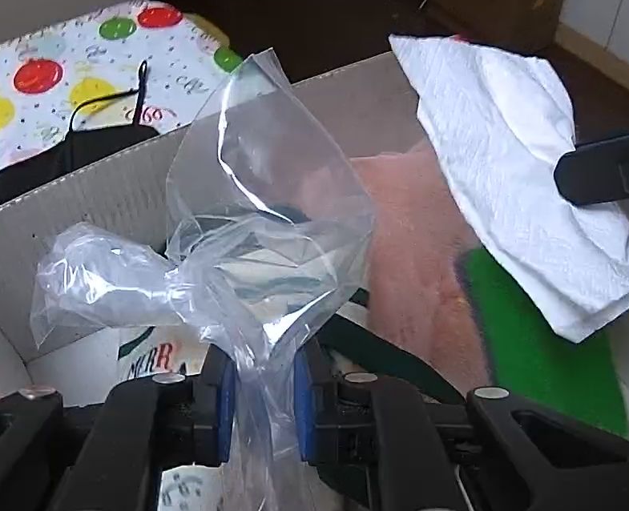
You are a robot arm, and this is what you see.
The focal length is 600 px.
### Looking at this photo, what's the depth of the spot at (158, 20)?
Somewhere near 48.5 centimetres.

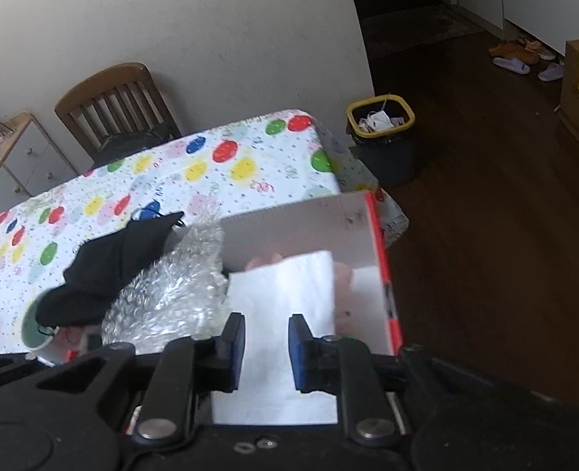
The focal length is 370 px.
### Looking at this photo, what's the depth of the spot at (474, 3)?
Somewhere near 199.1 centimetres.

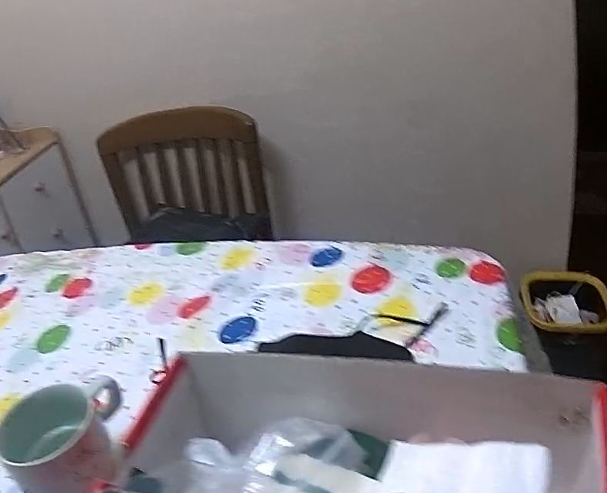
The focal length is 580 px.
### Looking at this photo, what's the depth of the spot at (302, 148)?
Somewhere near 133.4 centimetres.

